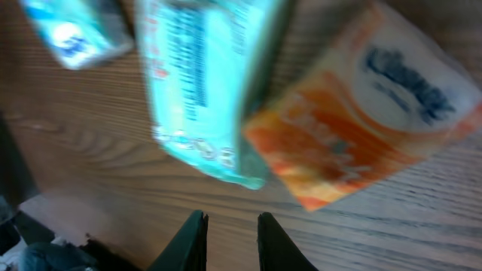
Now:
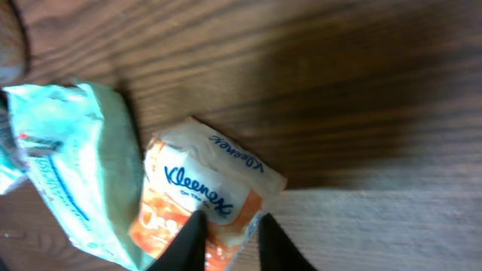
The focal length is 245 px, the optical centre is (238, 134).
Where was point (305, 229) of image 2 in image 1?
[460, 167]
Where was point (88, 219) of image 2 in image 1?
[205, 105]
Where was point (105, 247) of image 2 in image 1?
[204, 142]
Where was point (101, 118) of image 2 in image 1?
out of view
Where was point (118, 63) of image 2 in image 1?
out of view
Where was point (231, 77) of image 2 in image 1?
out of view
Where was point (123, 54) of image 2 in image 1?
out of view
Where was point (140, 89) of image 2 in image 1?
out of view
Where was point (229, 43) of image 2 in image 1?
out of view
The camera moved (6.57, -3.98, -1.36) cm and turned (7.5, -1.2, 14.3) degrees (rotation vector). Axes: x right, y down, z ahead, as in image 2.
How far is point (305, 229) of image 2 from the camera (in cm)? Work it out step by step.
In image 1: (460, 167)
Lens distortion: small
Without the rotation = (460, 167) rotated by (-7.5, 1.2, -14.3) degrees = (478, 142)
Disparity in x = 478 - 305 = 173 px
Pixels from centre = 478 - 238 = 240 px
Depth = (focal length * move right - pixels from centre * move ahead) / disparity = (245 * 6.57 - 240 * (-1.36)) / 173 = (1609.65 - (-326.4)) / 173 = 1936.05 / 173 = 11.2 cm
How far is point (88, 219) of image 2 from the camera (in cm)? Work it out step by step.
In image 1: (205, 105)
Lens distortion: small
Without the rotation = (205, 105) rotated by (-7.5, 1.2, -14.3) degrees = (208, 145)
Disparity in x = 208 - 88 = 120 px
Pixels from centre = 208 - 238 = -30 px
Depth = (focal length * move right - pixels from centre * move ahead) / disparity = (245 * 6.57 - (-30) * (-1.36)) / 120 = (1609.65 - 40.8) / 120 = 1568.85 / 120 = 13.1 cm
